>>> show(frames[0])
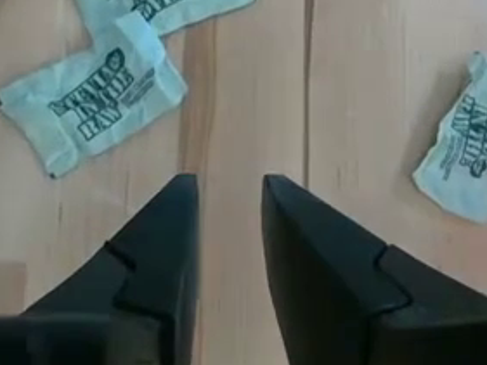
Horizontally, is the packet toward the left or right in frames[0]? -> left
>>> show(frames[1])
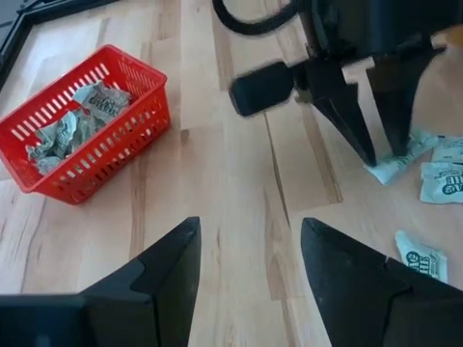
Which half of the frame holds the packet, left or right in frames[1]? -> right
